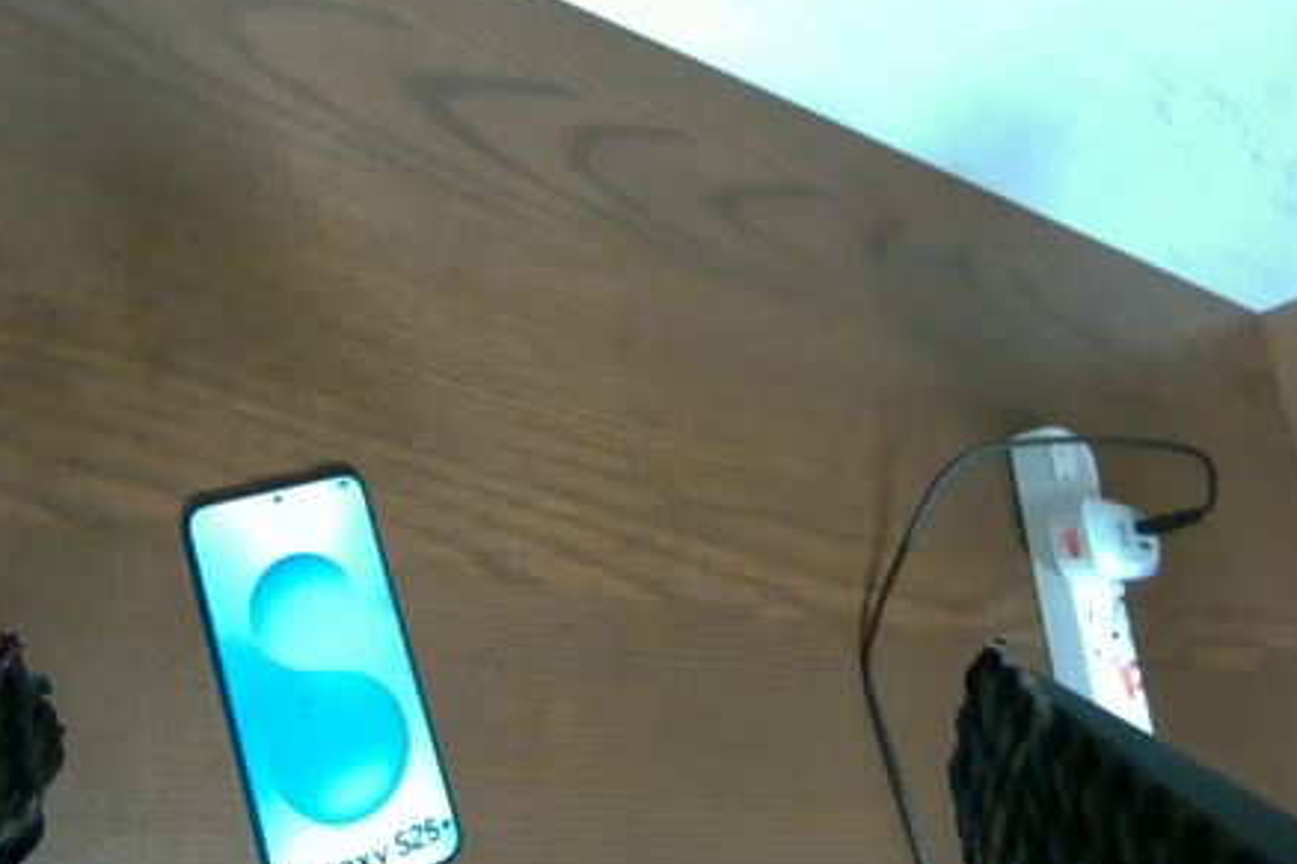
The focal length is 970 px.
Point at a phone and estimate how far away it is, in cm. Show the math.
Position in the image: (324, 711)
Edge pixels: (226, 712), (414, 666)
Apparent span = √((414 − 226)² + (712 − 666)²) = 194 px
Physical span ≈ 7.4 cm
Distance from the camera = focal length × physical span ÷ apparent span = 970 × 7.4 ÷ 194 = 37.0 cm
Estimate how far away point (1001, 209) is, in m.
0.759
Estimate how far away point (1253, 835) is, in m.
0.063
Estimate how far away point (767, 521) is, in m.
0.523
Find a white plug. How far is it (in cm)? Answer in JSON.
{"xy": [1090, 553], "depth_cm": 57.9}
